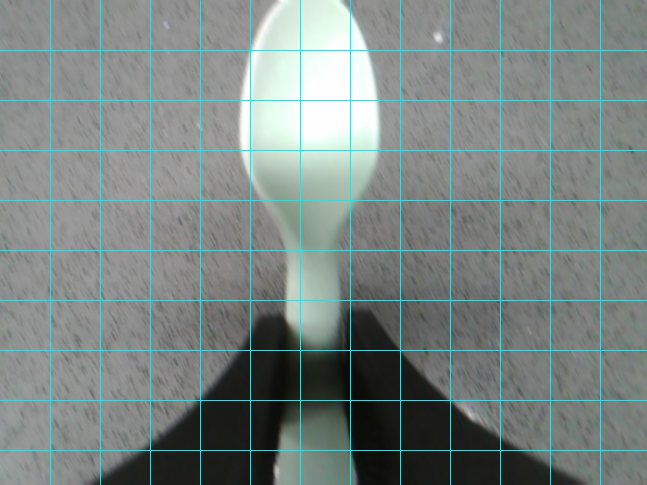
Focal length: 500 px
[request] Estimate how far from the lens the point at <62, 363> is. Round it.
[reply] 34 centimeters
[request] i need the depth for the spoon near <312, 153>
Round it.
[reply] 16 centimeters
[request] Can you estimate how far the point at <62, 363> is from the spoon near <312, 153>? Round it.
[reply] 27 centimeters
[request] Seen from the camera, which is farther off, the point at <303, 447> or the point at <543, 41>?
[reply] the point at <543, 41>
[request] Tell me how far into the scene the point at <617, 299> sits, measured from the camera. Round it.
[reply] 33 centimeters
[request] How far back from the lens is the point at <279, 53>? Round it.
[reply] 16 centimeters
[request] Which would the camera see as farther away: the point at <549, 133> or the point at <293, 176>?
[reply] the point at <549, 133>
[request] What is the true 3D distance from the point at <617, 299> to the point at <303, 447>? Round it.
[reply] 30 centimeters
